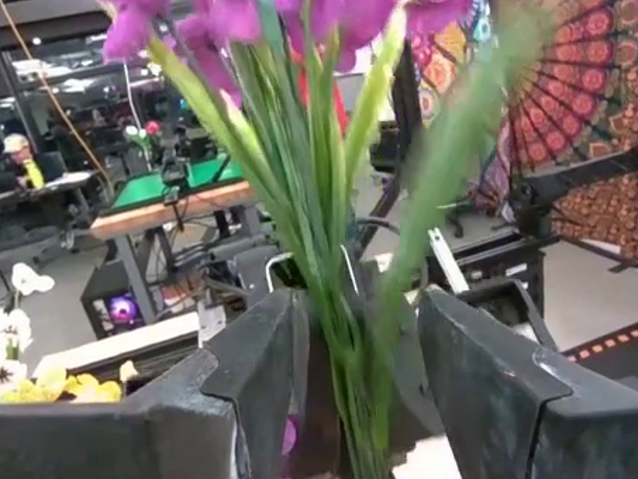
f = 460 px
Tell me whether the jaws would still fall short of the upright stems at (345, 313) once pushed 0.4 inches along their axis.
Yes

